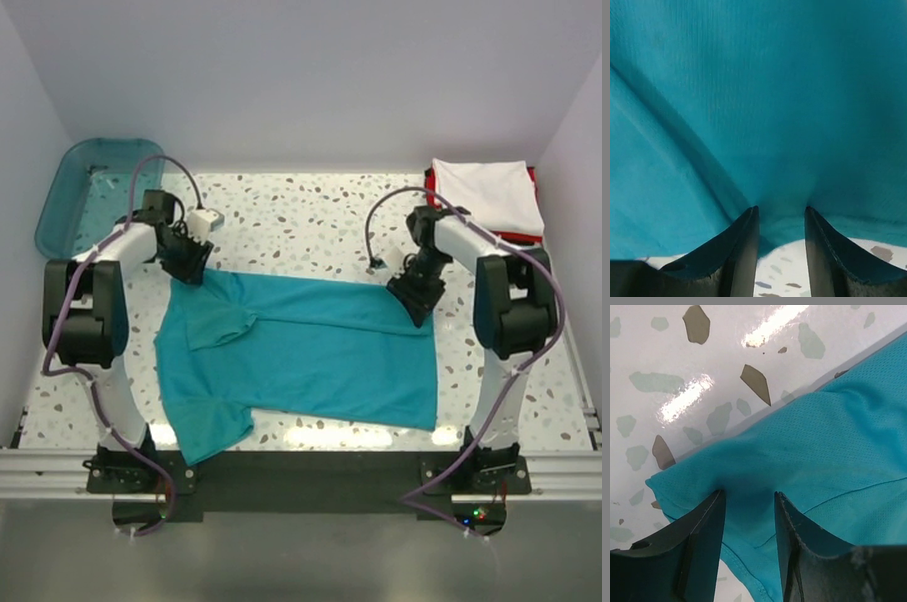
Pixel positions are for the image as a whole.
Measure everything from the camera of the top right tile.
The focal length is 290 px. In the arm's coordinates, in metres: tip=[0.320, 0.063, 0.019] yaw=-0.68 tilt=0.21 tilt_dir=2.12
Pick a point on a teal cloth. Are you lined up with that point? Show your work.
Teal cloth: at (763, 94)
Spot straight below the gripper: (782, 205)
Gap right in the image ≈ -0.008 m
Gap up in the image ≈ 0.063 m
Image right, in the arm's axes = (cos(yaw), sin(yaw)) = (cos(-0.68), sin(-0.68)) = (0.778, -0.629)
Image up, in the arm's axes = (-sin(yaw), cos(yaw)) = (0.629, 0.778)
Move = gap right × image right + gap up × image up = -0.008 × (0.778, -0.629) + 0.063 × (0.629, 0.778) = (0.033, 0.054) m
Goal = tip + move = (0.320, 0.063) + (0.033, 0.054) = (0.353, 0.117) m
Distance to move = √(0.033² + 0.054²) = 0.063 m
Lined up (within 0.02 m)? 0.063 ≥ 0.02, so no
